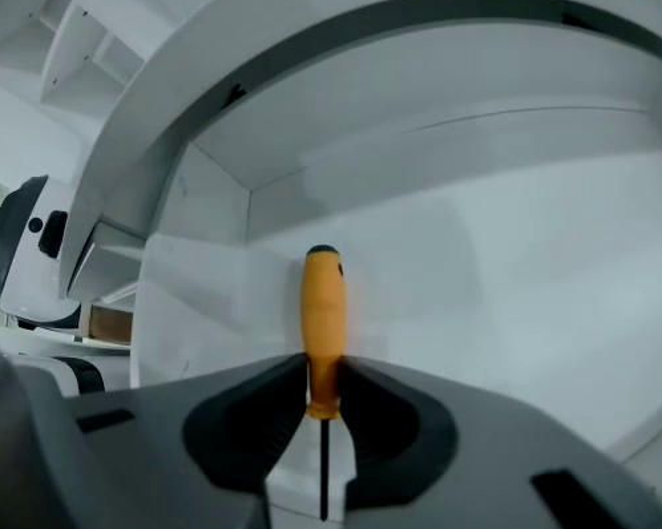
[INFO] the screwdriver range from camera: 11.5 cm
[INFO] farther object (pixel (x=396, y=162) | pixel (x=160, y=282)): pixel (x=396, y=162)
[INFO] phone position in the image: no phone visible
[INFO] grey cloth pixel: not in the image
